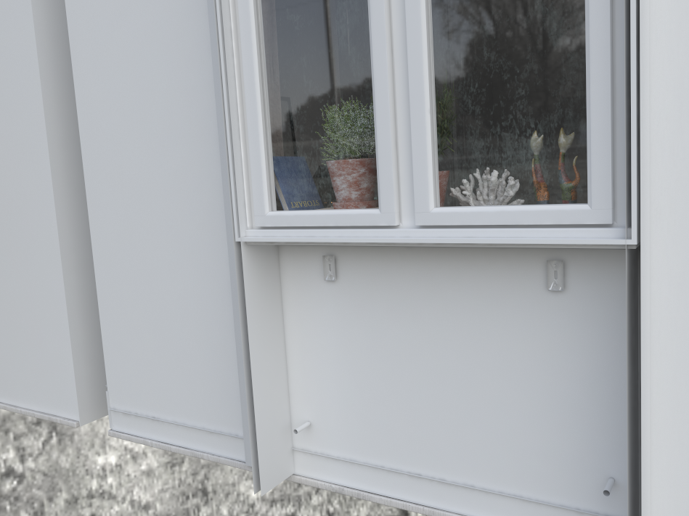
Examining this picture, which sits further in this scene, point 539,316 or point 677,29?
point 539,316

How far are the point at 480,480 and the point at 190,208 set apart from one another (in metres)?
1.27

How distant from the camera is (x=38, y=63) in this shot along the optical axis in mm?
2536

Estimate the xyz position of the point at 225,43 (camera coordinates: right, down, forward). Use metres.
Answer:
(-0.34, -0.60, 1.81)

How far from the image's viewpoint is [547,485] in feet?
5.49

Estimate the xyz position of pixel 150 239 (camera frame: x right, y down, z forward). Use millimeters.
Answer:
(-702, -66, 2339)

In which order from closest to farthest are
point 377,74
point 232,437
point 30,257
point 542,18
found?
point 542,18, point 377,74, point 232,437, point 30,257

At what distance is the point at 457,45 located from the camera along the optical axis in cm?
152

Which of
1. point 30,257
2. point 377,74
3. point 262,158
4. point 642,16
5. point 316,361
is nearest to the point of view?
point 642,16

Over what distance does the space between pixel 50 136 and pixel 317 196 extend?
1.40 meters

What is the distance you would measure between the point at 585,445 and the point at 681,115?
2.69 feet

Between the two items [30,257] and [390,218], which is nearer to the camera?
[390,218]

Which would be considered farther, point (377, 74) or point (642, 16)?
point (377, 74)

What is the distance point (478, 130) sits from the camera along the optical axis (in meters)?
1.52

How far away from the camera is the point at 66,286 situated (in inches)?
105

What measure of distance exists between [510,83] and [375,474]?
3.95ft

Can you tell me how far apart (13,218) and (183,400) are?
1155 millimetres

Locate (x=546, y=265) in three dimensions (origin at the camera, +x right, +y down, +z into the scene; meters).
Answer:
(0.50, 0.02, 1.59)

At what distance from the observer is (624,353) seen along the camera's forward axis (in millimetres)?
1527

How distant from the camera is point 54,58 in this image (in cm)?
259

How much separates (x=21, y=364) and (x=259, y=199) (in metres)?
1.71

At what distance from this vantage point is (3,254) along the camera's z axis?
2.85 meters

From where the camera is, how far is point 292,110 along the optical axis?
1.79 metres
